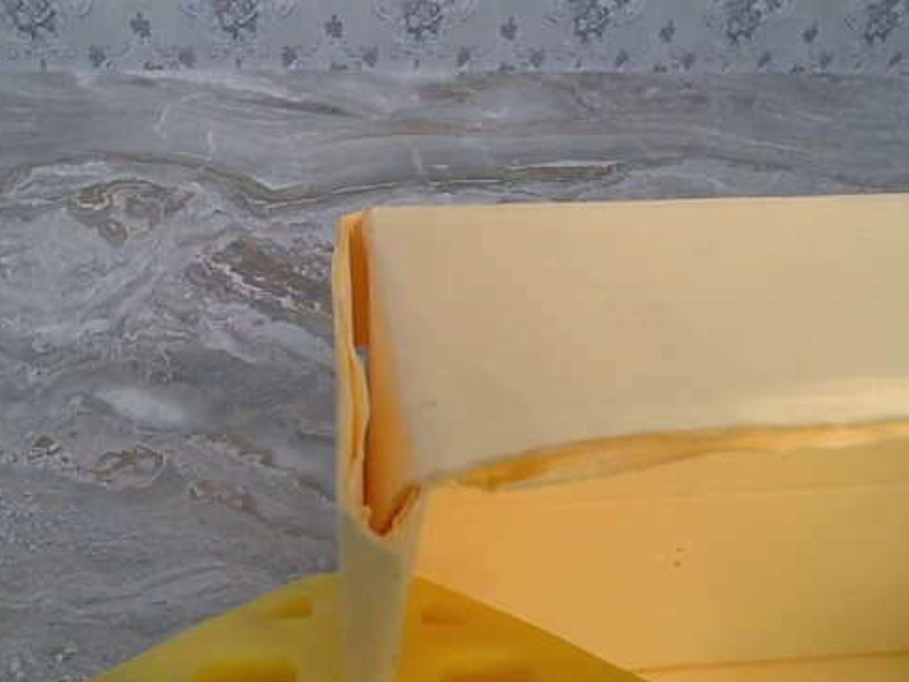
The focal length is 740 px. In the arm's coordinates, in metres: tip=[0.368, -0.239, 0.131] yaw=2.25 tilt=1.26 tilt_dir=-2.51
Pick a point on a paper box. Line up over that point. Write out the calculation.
Paper box: pixel (649, 428)
Going straight down, the gripper lands at: (366, 622)
Gap right in the image ≈ 0.015 m
Gap up in the image ≈ -0.008 m (as if seen from straight overhead; perspective puts the point's pixel above the landing spot)
Image right, in the arm's axes = (cos(yaw), sin(yaw)) = (cos(2.25), sin(2.25)) = (-0.628, 0.778)
Image up, in the arm's axes = (-sin(yaw), cos(yaw)) = (-0.778, -0.628)
Move = gap right × image right + gap up × image up = 0.015 × (-0.628, 0.778) + (-0.008) × (-0.778, -0.628) = (-0.003, 0.017) m
New position = tip + move = (0.368, -0.239) + (-0.003, 0.017) = (0.365, -0.222) m
Length of the move = √((-0.003)² + 0.017²) = 0.017 m
Lined up to begin with (within 0.02 m)? 0.017 < 0.02, so yes
